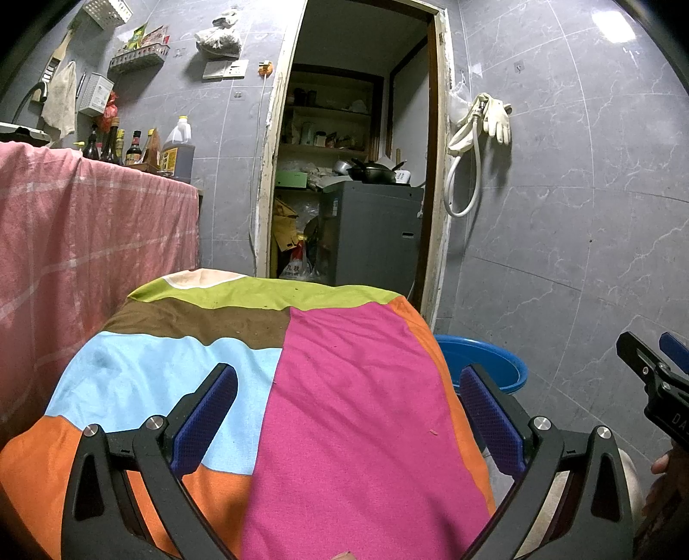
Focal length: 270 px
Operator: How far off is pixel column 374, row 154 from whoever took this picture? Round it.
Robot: approximately 201 cm
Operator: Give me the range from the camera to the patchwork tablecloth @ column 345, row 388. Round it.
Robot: approximately 23 cm
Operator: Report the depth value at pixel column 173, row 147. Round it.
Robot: approximately 58 cm
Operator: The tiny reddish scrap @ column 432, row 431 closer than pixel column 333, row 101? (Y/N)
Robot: Y
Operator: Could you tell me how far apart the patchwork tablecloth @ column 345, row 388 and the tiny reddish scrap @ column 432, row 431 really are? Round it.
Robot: approximately 9 cm
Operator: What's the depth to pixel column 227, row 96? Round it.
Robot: approximately 69 cm
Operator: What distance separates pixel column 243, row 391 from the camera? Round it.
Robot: approximately 19 cm
